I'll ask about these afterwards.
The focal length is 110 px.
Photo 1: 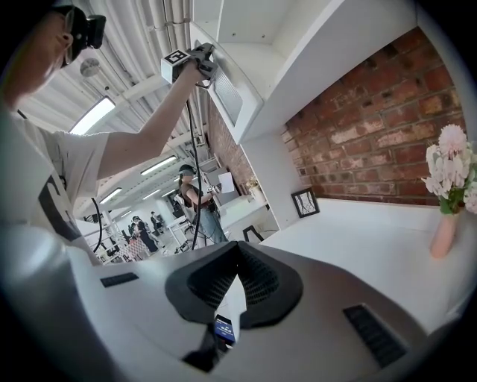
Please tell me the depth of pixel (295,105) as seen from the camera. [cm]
around 33 cm
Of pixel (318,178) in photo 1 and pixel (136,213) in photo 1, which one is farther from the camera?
pixel (136,213) in photo 1
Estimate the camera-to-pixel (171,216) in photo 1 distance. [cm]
around 393 cm
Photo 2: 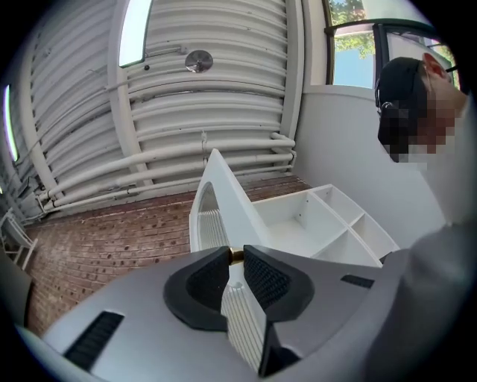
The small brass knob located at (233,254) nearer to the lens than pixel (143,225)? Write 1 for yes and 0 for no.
1
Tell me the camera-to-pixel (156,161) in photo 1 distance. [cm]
around 313 cm
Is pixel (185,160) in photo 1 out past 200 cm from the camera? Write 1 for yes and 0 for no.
1
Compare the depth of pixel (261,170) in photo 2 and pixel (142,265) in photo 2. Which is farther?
pixel (261,170) in photo 2
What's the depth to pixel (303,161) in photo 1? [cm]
around 60 cm
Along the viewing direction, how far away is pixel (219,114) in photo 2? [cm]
around 112 cm
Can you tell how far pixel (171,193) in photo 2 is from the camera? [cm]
around 109 cm
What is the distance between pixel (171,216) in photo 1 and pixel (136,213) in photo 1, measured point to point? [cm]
around 156 cm
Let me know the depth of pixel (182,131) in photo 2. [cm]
around 108 cm
